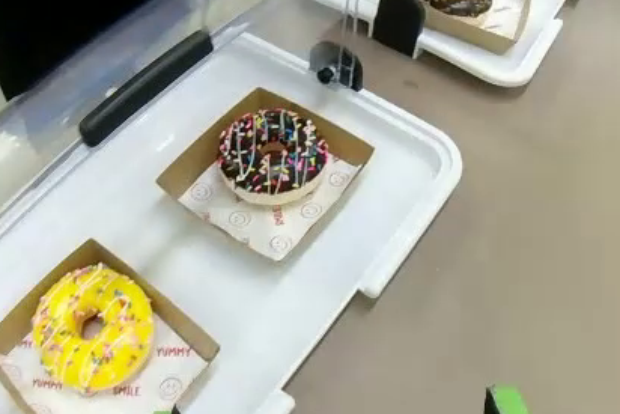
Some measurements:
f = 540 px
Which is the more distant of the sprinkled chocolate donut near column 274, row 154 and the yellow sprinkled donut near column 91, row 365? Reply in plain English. Seen from the camera, of the sprinkled chocolate donut near column 274, row 154 and the yellow sprinkled donut near column 91, row 365 the further one is the sprinkled chocolate donut.
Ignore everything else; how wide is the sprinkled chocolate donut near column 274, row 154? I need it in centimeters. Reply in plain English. The width across the sprinkled chocolate donut near column 274, row 154 works out to 9.1 cm.
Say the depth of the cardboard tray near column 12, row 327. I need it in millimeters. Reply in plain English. From where the picture was taken, the cardboard tray near column 12, row 327 is about 373 mm away.
